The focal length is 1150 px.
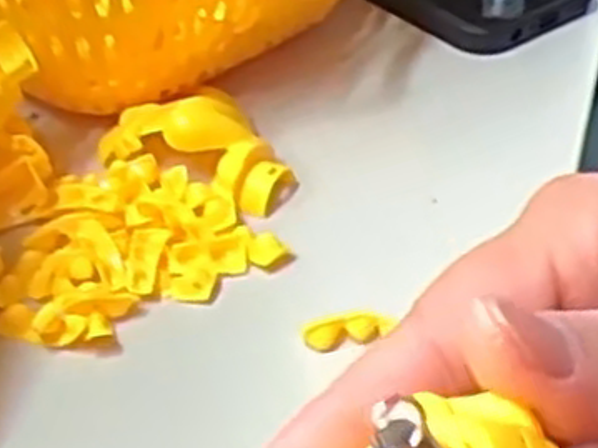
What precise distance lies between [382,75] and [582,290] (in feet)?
0.860

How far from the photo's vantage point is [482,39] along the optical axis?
456 mm

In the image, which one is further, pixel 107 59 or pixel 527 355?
pixel 107 59

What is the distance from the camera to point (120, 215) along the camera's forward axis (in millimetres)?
364

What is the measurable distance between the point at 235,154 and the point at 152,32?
0.049 metres

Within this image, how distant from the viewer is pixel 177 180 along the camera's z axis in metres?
0.375

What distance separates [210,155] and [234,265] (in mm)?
47

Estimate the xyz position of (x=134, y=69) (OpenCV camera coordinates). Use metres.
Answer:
(-0.056, -0.053, 0.394)

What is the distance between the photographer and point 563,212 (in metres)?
0.203

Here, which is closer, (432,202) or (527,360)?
(527,360)

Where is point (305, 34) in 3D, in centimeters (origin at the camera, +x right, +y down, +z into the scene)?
(0.3, -7.6, 45.8)

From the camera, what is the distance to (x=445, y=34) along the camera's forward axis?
46.5 centimetres

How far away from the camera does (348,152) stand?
0.406m

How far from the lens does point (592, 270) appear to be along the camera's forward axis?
19.5 cm

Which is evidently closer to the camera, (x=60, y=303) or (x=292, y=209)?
(x=60, y=303)

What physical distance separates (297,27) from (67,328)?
0.173m

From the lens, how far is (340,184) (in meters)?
0.394

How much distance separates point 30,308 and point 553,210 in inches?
7.06

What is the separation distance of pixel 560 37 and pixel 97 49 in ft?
0.657

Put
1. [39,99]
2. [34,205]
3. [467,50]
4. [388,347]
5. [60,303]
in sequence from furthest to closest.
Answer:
1. [467,50]
2. [39,99]
3. [34,205]
4. [60,303]
5. [388,347]

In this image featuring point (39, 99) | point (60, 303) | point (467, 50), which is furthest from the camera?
point (467, 50)

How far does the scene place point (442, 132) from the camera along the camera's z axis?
42.4 cm

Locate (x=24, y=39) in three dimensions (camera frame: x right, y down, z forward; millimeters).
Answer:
(-87, -59, 374)
